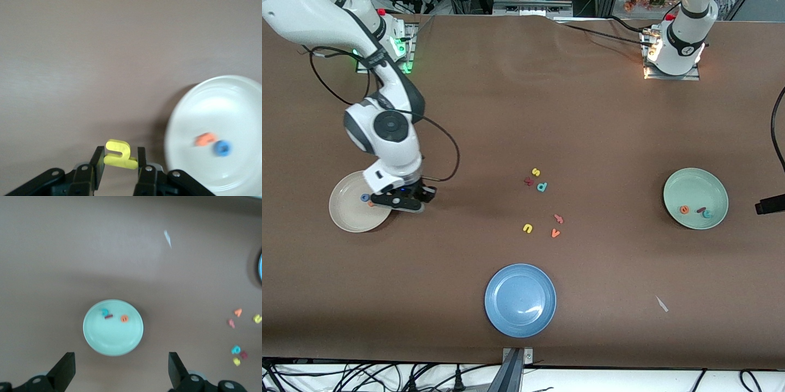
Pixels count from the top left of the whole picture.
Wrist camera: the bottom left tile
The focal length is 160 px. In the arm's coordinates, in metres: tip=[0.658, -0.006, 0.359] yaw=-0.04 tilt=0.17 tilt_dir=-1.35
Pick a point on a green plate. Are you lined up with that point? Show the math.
Green plate: pixel (113, 336)
Where the gripper would land: (123, 286)
Error right in the picture ~ -0.041 m
Error up in the picture ~ -0.176 m
Picture right, in the arm's axes = (cos(yaw), sin(yaw)) = (cos(-0.04), sin(-0.04)) = (0.999, -0.040)
Picture up, in the arm's axes = (-sin(yaw), cos(yaw)) = (0.040, 0.999)
Move = error right * picture right + error up * picture up = -0.041 * (0.999, -0.040) + (-0.176) * (0.040, 0.999) = (-0.048, -0.174) m
New position = tip + move = (0.658, -0.006) + (-0.048, -0.174) = (0.610, -0.180) m
Length of the move = sqrt((-0.048)**2 + (-0.174)**2) = 0.180 m
Lined up (within 0.02 m)? 0.180 >= 0.02, so no
